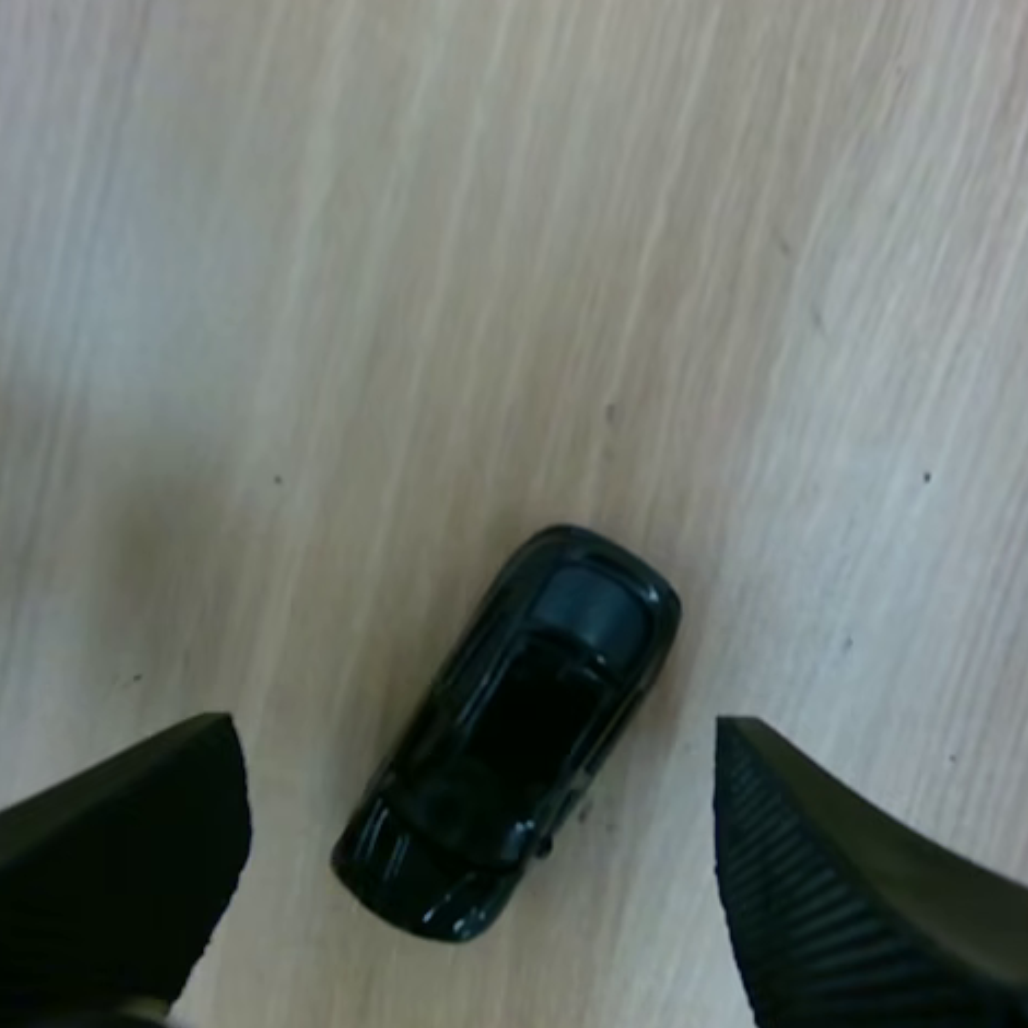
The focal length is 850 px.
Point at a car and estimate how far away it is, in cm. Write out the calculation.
Location: (530, 705)
Edges: (395, 923), (623, 550)
Apparent span = √((623 − 395)² + (923 − 550)²) = 437 px
True span ≈ 6.7 cm
Depth = focal length × true span / apparent span = 850 × 6.7 / 437 = 13.0 cm
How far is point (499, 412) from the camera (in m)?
0.14
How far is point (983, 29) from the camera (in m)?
0.13
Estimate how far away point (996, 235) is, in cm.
13.5
